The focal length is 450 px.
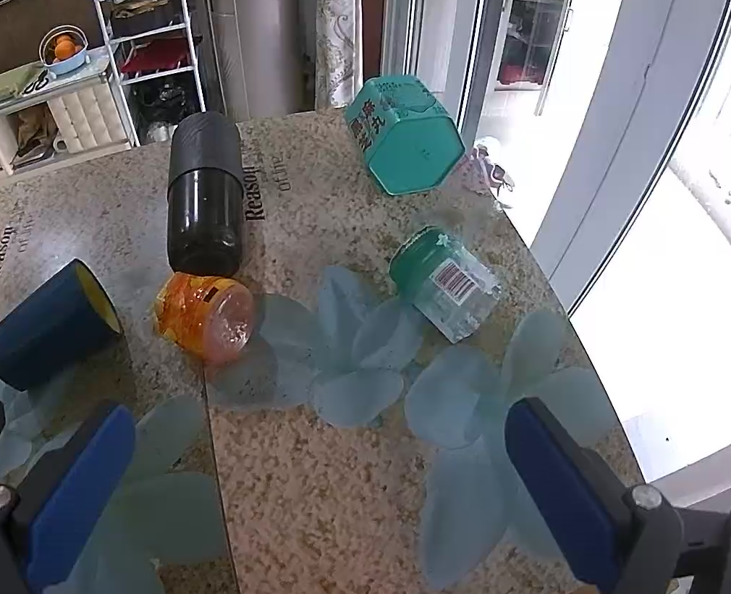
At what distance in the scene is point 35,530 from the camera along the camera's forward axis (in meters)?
0.057

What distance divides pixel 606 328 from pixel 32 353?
1.397 meters

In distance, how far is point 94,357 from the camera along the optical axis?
334 mm

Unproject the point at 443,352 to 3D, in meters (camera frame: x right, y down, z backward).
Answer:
(0.064, 0.046, -0.361)

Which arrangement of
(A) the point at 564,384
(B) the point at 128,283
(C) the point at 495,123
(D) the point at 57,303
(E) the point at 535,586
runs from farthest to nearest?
(C) the point at 495,123 → (B) the point at 128,283 → (A) the point at 564,384 → (D) the point at 57,303 → (E) the point at 535,586

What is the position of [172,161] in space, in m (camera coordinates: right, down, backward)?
(-0.186, -0.131, -0.388)

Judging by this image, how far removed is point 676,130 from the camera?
1.600 feet

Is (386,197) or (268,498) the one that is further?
(386,197)

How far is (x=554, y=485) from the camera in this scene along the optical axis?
0.288 ft

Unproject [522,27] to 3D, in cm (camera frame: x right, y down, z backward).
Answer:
(70.7, -113.8, -157.1)

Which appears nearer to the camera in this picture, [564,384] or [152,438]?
[152,438]

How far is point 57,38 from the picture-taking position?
116.9 cm

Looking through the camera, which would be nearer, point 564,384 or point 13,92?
point 564,384

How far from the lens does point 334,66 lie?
4.745 feet

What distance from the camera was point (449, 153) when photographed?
435mm

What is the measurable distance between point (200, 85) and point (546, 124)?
1.536m

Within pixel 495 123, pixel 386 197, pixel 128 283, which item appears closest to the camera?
pixel 128 283

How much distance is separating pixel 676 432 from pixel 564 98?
1.706m

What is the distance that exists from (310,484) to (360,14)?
1.508 meters

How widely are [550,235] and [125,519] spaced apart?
2.805 ft

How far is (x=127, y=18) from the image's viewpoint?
114.1 cm

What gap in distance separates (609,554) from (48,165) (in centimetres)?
200.9

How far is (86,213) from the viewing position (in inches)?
16.91
